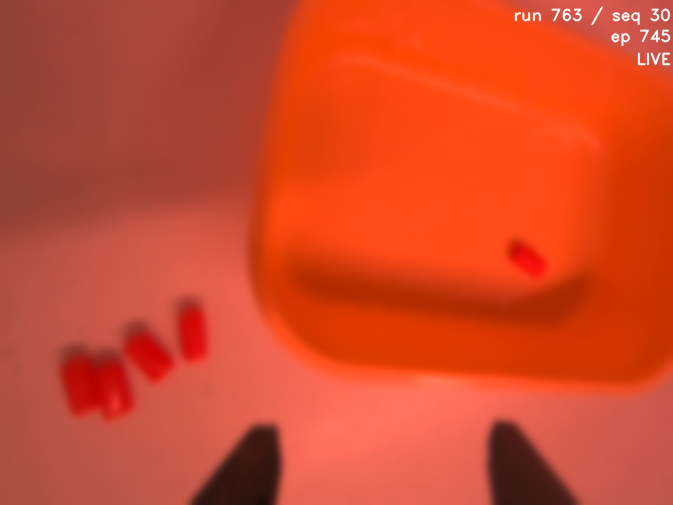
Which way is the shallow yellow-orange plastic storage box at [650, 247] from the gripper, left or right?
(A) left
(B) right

(B) right

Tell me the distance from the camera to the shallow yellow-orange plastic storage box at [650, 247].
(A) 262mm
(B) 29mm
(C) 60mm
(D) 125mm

(A) 262mm

